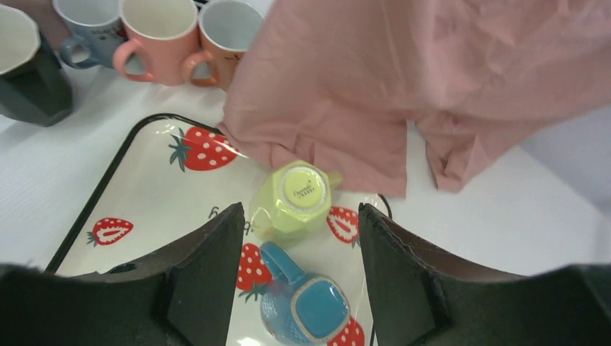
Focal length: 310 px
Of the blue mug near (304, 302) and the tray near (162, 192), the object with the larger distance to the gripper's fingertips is the tray.
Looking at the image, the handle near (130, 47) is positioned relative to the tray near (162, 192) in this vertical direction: up.
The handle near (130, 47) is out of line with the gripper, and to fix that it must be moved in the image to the right.
